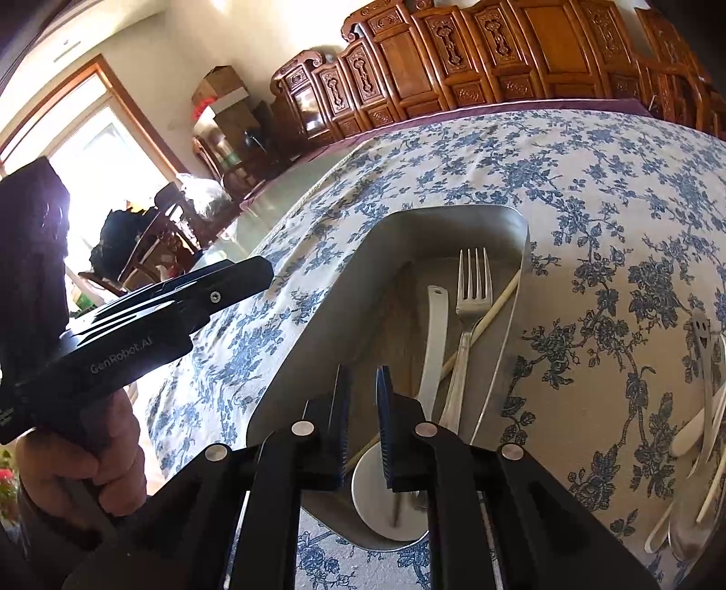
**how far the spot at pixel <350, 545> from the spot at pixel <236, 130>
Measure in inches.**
~83.0 in

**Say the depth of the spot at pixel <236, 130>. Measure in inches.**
~59.0 in

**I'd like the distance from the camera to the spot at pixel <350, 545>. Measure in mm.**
~122 mm

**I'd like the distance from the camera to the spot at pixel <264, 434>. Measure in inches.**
~6.0 in

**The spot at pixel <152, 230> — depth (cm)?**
~92.4 cm

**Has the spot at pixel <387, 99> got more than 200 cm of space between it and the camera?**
no

